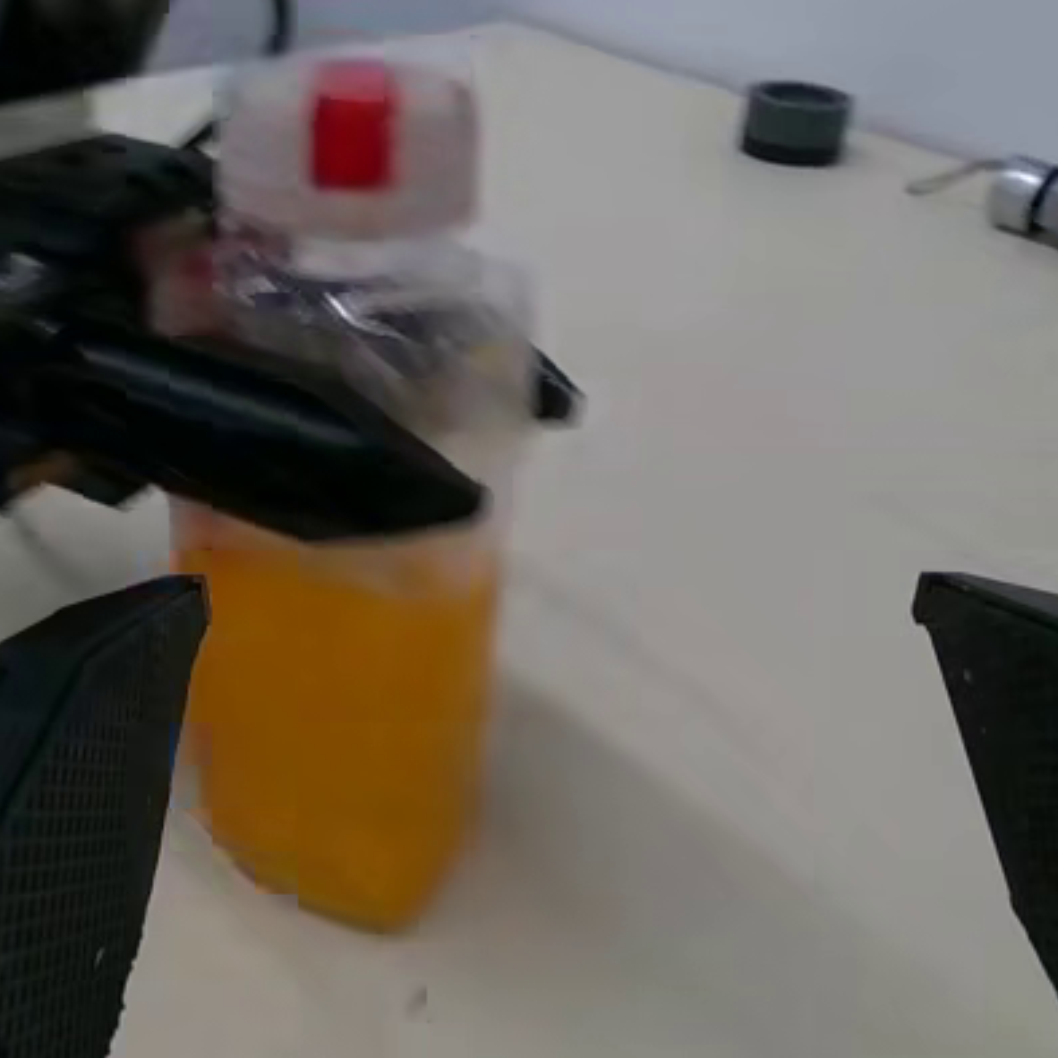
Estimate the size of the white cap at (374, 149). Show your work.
Real size ≈ 3.7 cm
Opposite edges: (222, 142), (477, 154)
Apparent size = √((477 − 222)² + (154 − 142)²) = 255 px
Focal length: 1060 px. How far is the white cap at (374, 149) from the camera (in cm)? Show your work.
Distance from the camera = focal length × real size / apparent size = 1060 × 3.7 / 255 = 15.4 cm
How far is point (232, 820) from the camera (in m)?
0.210
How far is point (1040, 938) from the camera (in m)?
0.084
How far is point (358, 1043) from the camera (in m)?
0.193
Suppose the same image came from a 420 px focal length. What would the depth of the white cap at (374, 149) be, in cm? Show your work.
Distance from the camera = focal length × real size / apparent size = 420 × 3.7 / 255 = 6.1 cm
